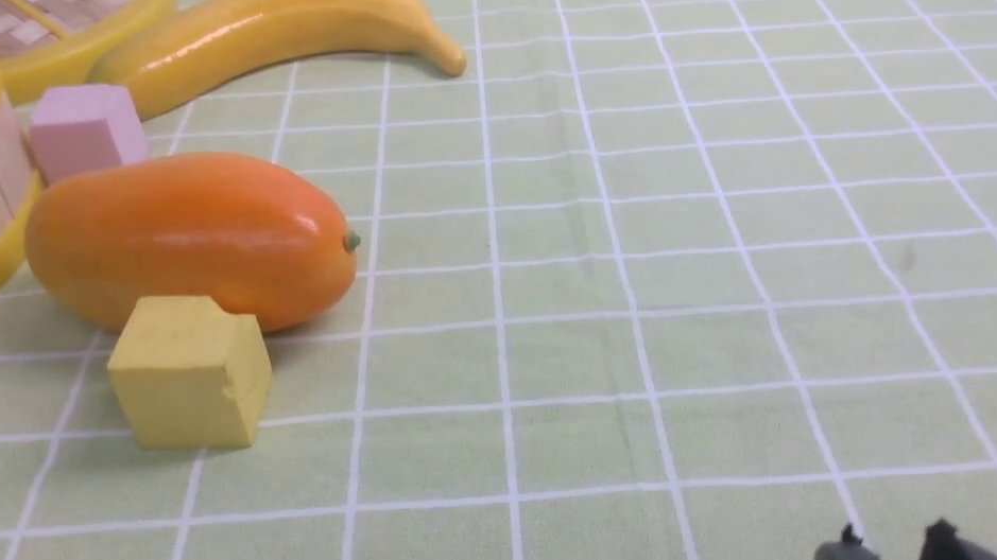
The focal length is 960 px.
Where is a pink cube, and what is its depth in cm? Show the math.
Pixel: (87, 132)
Edges: (31, 141), (137, 114)
Span in pixels = sqrt((137 - 31)**2 + (141 - 114)**2) = 109 px
Actual span ~ 4.6 cm
Distance = focal length * actual span / span in pixels = 960 * 4.6 / 109 = 40.5 cm
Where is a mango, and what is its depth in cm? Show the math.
Pixel: (190, 237)
Edges: (24, 239), (357, 243)
Span in pixels = sqrt((357 - 24)**2 + (243 - 239)**2) = 333 px
Actual span ~ 11.6 cm
Distance = focal length * actual span / span in pixels = 960 * 11.6 / 333 = 33.4 cm
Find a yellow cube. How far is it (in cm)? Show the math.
Pixel: (190, 372)
Edges: (107, 372), (271, 372)
Span in pixels = 271 - 107 = 164 px
Actual span ~ 5.3 cm
Distance = focal length * actual span / span in pixels = 960 * 5.3 / 164 = 31.0 cm
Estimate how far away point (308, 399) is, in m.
0.332
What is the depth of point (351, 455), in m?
0.312
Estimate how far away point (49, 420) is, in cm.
33.0
